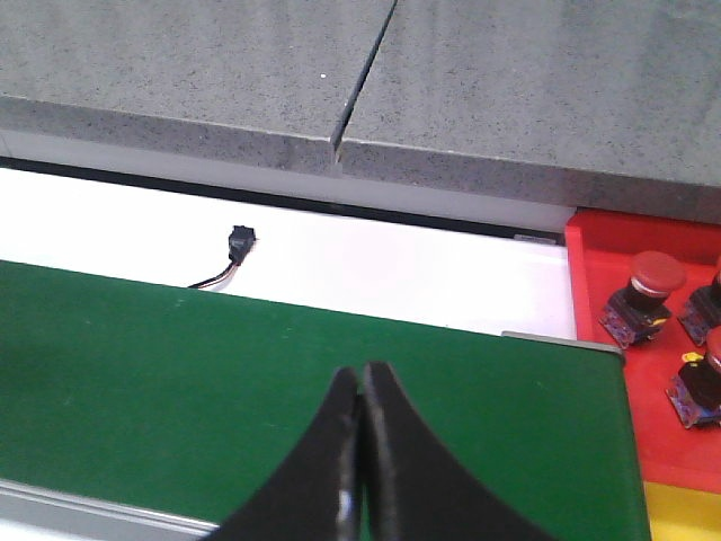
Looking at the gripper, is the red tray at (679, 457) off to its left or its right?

Right

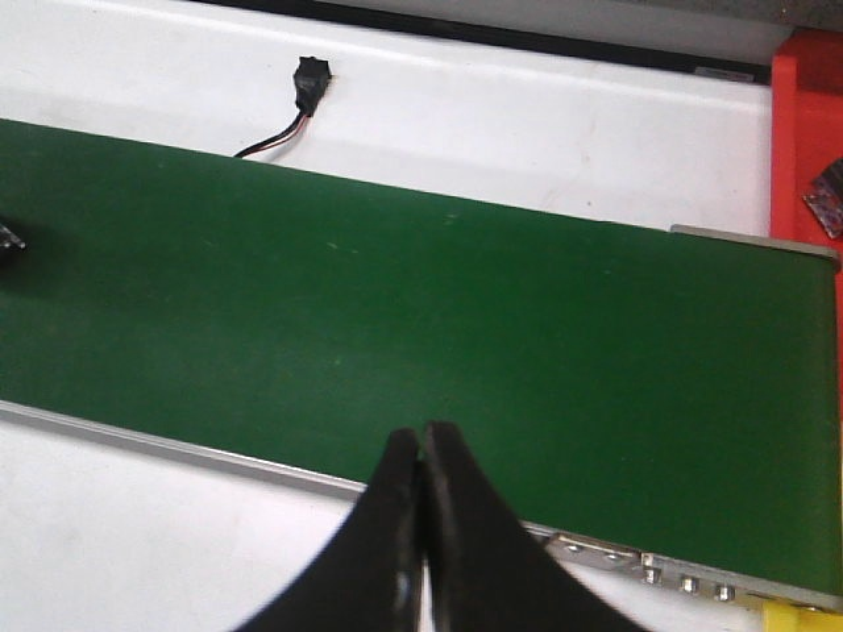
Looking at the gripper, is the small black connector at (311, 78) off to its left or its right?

Left

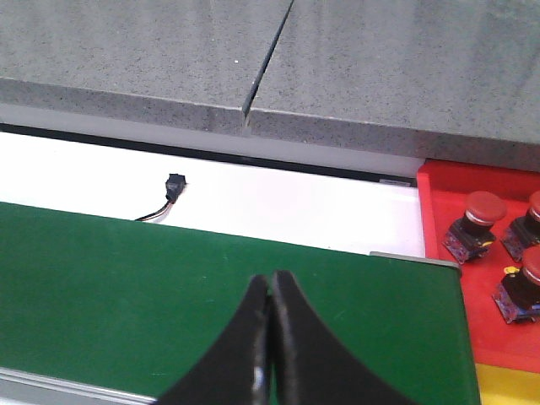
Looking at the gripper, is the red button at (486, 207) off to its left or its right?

Right

